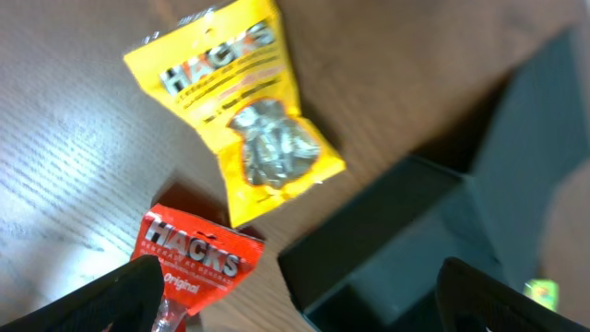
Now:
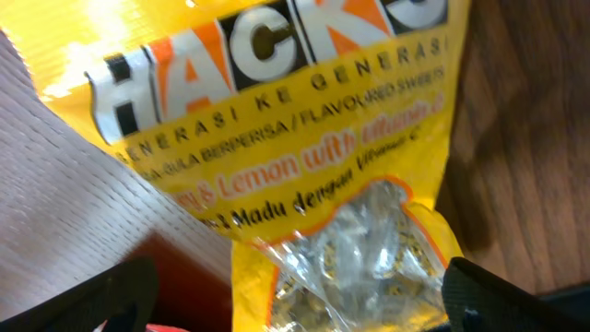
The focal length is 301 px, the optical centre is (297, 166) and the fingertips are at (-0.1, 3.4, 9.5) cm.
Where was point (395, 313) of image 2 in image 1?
[304, 170]
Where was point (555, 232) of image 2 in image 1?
[368, 130]
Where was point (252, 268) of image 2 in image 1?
[230, 158]
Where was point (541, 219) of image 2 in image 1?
[359, 124]
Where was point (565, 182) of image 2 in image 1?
[358, 102]
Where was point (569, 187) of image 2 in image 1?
[361, 105]
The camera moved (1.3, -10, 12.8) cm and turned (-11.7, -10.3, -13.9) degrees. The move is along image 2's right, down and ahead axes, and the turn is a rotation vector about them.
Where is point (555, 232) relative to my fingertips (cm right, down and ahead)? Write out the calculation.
In image 1: (368, 130)
Lens distortion: small
Corrected for the turn = (368, 130) rotated by (11.7, 10.3, 13.9) degrees = (448, 89)
Parallax in y = 89 − 232 = -143 px
Pixels from centre = 89 − 166 = -77 px
Depth = (focal length × move down − pixels from centre × move ahead) / parallax = (301 × (-10) − (-77) × 12.8) / (-143) = (-3010 − (-985.6)) / (-143) = -2024.4 / (-143) = 14.2 cm
Right of the camera ≈ 12.4 cm
Down from the camera ≈ 3.2 cm
From the fingertips = (right, down, depth) − fingertips = (12.4, 3.2, 14.2) − (-0.1, 3.4, 9.5) = (12.5, -0.2, 4.7) cm
Between the fingers? no
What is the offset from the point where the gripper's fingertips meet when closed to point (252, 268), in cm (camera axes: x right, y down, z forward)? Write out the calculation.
In image 1: (230, 158)
Lens distortion: small
Corrected for the turn = (230, 158) rotated by (11.7, 10.3, 13.9) degrees = (295, 87)
Parallax in y = 87 − 268 = -181 px
Pixels from centre = 87 − 166 = -79 px
Depth = (focal length × move down − pixels from centre × move ahead) / parallax = (301 × (-10) − (-79) × 12.8) / (-181) = (-3010 − (-1011.2)) / (-181) = -1998.8 / (-181) = 11.0 cm
Right of the camera = (x − centre x) × depth / focal length = (252 − 297) × 11.0 / 301 = -1.6 cm
Down from the camera = (y − centre y) × depth / focal length = (268 − 166) × 11.0 / 301 = 3.7 cm
From the fingertips = (right, down, depth) − fingertips = (-1.6, 3.7, 11.0) − (-0.1, 3.4, 9.5) = (-1.5, 0.3, 1.5) cm
Between the fingers? maybe
